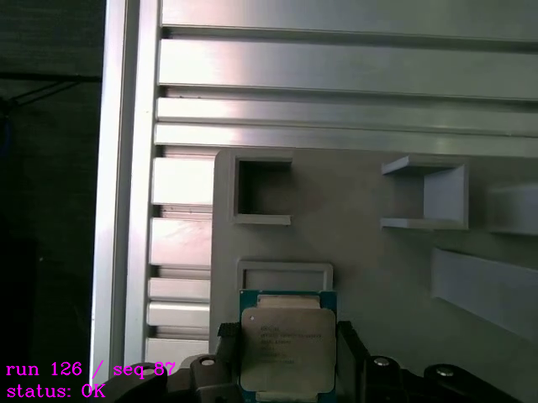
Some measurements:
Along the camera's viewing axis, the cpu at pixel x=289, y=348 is 14.9 cm out.
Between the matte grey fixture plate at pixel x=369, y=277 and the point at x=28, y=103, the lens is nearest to the matte grey fixture plate at pixel x=369, y=277.
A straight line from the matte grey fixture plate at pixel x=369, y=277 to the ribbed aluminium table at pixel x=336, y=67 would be 13.9 cm long.
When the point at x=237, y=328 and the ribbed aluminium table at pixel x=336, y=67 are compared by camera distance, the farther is the ribbed aluminium table at pixel x=336, y=67.
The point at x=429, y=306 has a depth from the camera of 21.2 cm.
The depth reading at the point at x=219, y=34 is 22.6 cm.
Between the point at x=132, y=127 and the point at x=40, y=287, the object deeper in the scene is the point at x=40, y=287.
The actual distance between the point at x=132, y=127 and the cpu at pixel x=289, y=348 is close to 17.1 cm.
